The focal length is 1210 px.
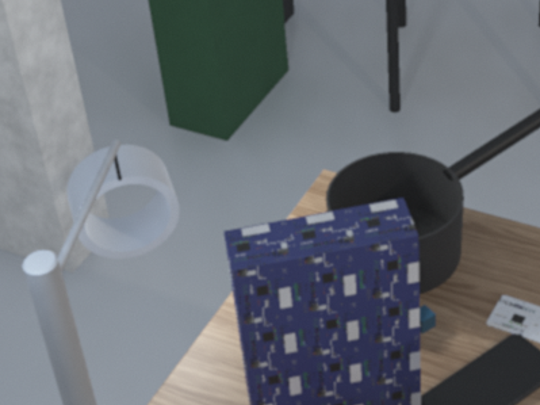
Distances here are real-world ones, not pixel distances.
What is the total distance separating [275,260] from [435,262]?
1.268ft

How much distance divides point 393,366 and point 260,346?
0.486 ft

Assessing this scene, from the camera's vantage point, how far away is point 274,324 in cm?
117.7

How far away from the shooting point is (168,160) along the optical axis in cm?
288.0

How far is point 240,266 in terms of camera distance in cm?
112.5

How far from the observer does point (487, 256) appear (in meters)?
1.525

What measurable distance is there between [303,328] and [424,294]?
0.336m

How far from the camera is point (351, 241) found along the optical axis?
1136 mm

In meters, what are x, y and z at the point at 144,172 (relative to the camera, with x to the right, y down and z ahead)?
(-0.110, -0.026, 1.067)

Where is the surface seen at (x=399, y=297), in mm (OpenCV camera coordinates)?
(127, 92, 1184)

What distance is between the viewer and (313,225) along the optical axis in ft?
3.800

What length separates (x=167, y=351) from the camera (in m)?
2.424

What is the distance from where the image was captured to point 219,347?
4.767 ft

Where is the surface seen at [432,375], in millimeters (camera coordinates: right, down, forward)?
(185, 198, 1389)

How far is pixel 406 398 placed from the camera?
4.213 ft
